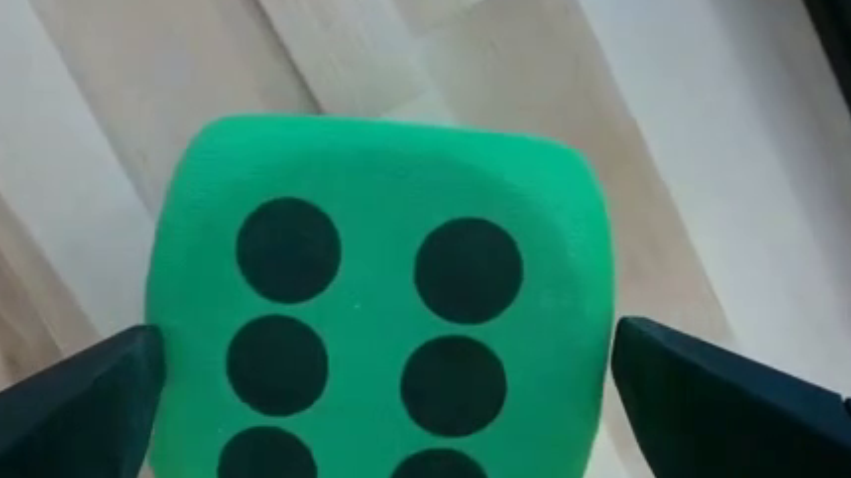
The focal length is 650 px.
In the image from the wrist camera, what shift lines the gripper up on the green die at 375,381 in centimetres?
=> 0.5 centimeters left, 0.1 centimeters down
